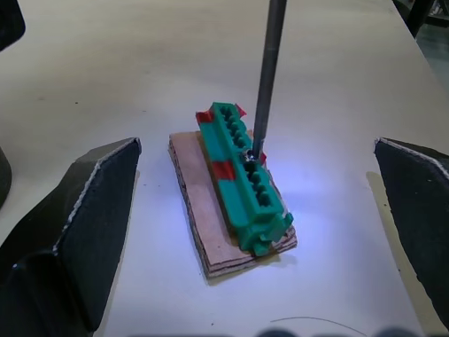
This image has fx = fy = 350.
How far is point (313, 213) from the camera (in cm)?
10.5
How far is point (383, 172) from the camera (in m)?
0.102
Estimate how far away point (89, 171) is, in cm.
7.7
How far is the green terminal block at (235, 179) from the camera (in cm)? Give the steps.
True size ≈ 1.4 cm
Edges: (218, 188), (263, 167)
Size in the image = √((263 - 218)² + (188 - 167)²) = 50 px
Depth = focal length · true size / size in the image = 350 · 1.4 / 50 = 9.8 cm
